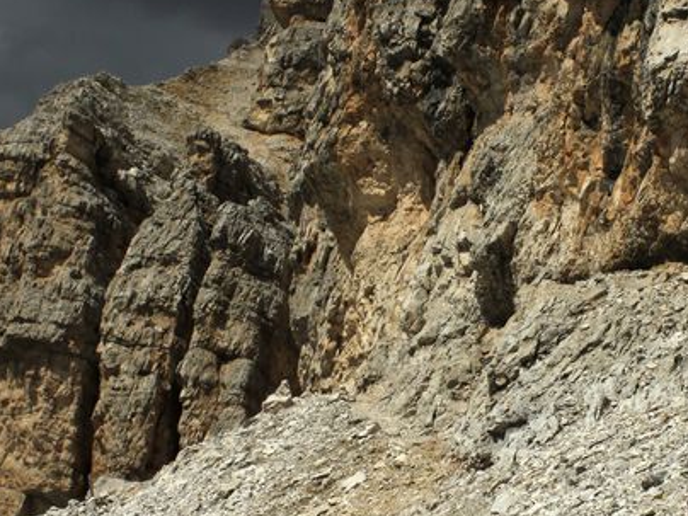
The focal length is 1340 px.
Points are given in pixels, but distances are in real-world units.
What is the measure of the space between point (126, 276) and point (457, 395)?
2616 centimetres

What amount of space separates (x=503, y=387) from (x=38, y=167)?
32.4 metres

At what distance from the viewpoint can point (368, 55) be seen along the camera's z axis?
29.3 m

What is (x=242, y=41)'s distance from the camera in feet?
227

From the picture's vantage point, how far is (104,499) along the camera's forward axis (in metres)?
28.6

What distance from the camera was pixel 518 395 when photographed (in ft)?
61.2

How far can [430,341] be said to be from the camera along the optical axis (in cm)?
2385

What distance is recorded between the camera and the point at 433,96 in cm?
2708

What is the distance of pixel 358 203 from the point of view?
97.5ft

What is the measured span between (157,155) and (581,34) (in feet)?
104

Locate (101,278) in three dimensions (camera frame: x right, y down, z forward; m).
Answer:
(-8.24, 0.73, 47.30)

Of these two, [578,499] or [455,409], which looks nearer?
[578,499]

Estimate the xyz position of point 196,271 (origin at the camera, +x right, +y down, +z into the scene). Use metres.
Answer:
(-4.84, 0.47, 45.48)

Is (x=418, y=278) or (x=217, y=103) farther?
(x=217, y=103)

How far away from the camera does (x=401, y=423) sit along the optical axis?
22.6 meters

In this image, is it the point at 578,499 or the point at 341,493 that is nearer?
the point at 578,499

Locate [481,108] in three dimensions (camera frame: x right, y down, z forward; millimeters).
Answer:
(2596, -2831, 25319)

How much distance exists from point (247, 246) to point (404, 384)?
2153 cm

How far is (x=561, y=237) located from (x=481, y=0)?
586 cm

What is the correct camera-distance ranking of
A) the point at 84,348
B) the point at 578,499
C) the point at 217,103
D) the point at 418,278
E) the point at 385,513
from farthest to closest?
the point at 217,103 → the point at 84,348 → the point at 418,278 → the point at 385,513 → the point at 578,499

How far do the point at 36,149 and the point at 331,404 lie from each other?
2696cm

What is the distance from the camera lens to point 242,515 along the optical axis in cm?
2105

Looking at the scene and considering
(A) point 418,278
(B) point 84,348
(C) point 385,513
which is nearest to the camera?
(C) point 385,513
